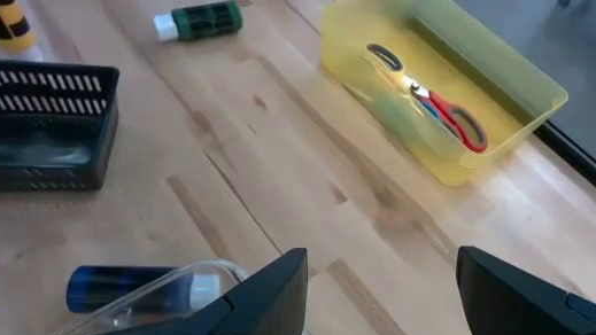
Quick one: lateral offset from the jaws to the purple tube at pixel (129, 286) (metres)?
Maybe 0.169 m to the left.
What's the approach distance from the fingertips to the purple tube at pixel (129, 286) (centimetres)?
12.7 cm.
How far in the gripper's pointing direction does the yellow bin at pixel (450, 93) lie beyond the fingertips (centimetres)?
The yellow bin at pixel (450, 93): 41.7 cm.
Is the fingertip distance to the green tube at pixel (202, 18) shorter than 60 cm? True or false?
True
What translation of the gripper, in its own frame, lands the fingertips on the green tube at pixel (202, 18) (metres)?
You'd move 0.189 m to the left, 0.108 m up and 0.383 m forward.
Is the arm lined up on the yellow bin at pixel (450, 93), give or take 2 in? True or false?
False
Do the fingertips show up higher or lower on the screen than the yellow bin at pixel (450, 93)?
The fingertips are lower in the image.
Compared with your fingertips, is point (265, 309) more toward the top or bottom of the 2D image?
Point (265, 309) is nearer the bottom of the 2D image than the fingertips.
